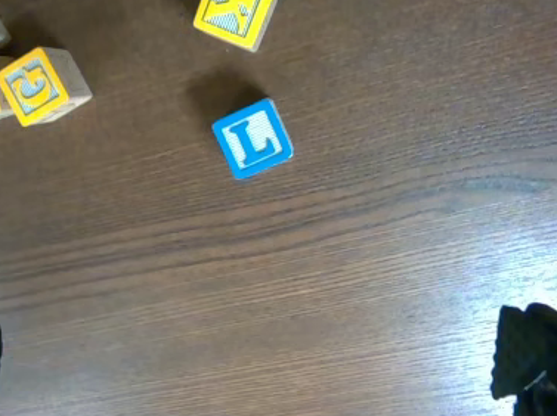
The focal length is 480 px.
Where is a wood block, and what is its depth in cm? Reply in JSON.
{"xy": [43, 86], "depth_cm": 23.9}
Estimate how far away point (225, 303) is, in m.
0.277
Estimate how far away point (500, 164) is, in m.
0.244
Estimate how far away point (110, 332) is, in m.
0.290
